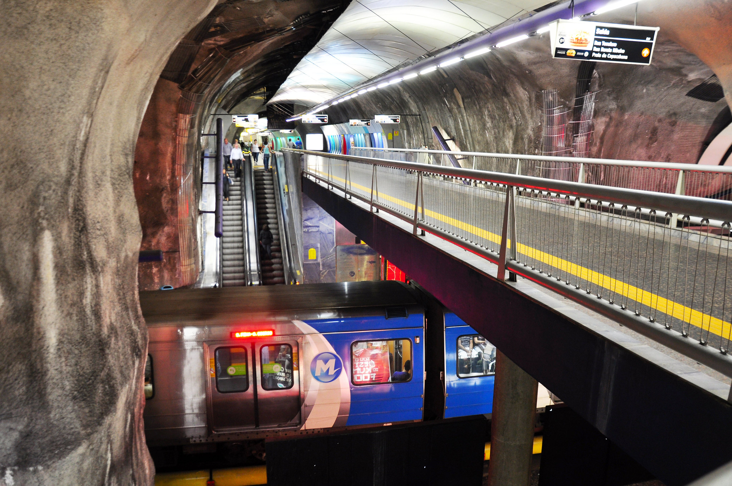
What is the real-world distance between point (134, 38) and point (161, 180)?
977cm

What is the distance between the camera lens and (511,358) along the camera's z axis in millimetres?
4414

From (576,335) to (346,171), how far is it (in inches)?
362

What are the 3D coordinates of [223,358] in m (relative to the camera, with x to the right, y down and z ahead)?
(-2.16, 1.76, 8.13)

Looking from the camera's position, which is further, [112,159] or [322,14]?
[322,14]

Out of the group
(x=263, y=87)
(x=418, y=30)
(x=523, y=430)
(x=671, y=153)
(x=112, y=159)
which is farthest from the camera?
(x=263, y=87)

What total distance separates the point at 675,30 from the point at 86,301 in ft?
35.6

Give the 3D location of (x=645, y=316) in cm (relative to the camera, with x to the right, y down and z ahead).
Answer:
(164, 43, 313)

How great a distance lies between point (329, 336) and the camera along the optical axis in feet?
27.2

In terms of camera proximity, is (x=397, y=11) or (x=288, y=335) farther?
(x=397, y=11)

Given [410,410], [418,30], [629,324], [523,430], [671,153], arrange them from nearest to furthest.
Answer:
[629,324]
[523,430]
[410,410]
[671,153]
[418,30]

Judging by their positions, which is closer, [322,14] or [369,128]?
[322,14]

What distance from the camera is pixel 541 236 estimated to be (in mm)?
4562

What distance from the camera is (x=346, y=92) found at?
28750mm

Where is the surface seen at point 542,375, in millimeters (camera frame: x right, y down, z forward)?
(1288, 964, 3904)

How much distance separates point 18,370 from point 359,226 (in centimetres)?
721

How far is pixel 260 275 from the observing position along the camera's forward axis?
17.9 m

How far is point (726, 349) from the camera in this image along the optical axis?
2.62 metres

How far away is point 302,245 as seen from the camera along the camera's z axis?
20984 mm

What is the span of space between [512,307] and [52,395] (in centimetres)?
365

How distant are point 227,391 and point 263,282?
10552mm

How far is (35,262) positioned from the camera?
3.87 meters

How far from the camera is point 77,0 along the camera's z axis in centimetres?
367
